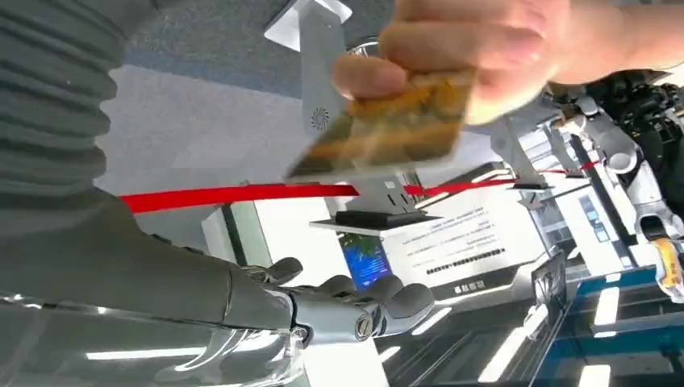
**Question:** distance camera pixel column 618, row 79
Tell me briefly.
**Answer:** Pixel column 618, row 79 sits about 1.54 m away.

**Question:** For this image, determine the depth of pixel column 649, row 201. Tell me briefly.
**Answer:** It's about 1.32 m away.

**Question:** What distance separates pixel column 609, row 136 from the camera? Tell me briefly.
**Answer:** Its depth is about 1.41 m.

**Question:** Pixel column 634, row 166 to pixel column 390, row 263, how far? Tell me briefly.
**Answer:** roughly 7.18 m

